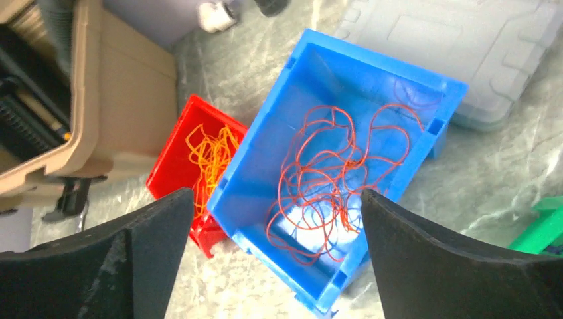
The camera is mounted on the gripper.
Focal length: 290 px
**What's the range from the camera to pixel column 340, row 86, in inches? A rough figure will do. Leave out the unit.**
14

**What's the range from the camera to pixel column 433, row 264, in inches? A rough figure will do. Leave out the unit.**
3

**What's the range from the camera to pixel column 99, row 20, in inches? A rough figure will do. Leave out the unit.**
15

